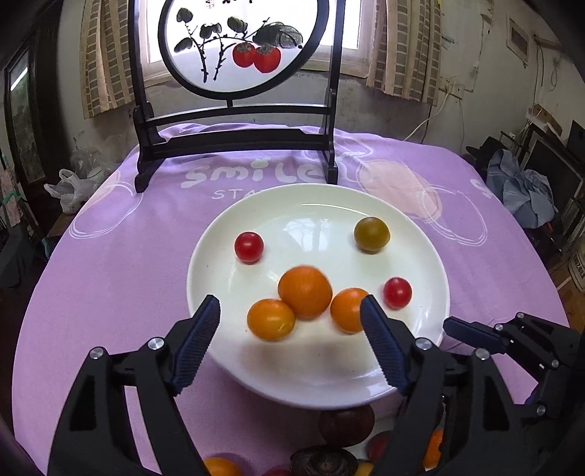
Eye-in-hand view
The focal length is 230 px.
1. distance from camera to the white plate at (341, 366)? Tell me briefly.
Maybe 16.1 centimetres.
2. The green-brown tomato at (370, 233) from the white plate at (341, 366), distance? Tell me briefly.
About 13.7 centimetres, straight-line.
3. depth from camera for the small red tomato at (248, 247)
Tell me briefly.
Depth: 22.0 centimetres.
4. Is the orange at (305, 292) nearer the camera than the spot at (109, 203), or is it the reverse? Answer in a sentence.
The closer one is the orange at (305, 292).
